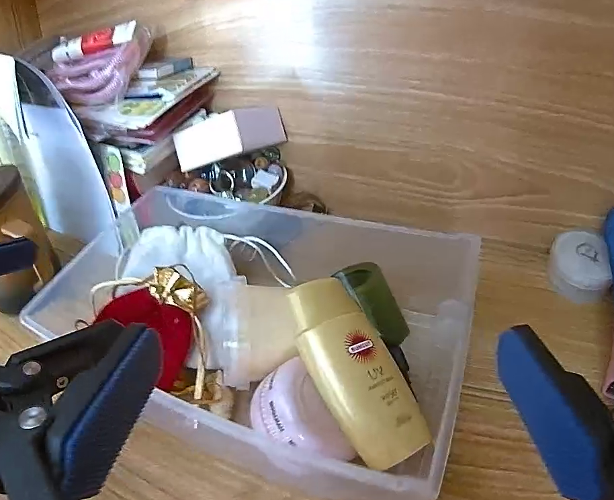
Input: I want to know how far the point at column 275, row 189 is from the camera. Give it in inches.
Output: 13.8 inches
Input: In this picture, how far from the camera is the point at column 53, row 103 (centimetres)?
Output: 28.6 centimetres
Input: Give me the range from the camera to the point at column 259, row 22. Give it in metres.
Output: 0.318 metres
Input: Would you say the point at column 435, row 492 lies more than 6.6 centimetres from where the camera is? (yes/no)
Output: yes
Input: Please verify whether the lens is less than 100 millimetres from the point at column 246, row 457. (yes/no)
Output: no
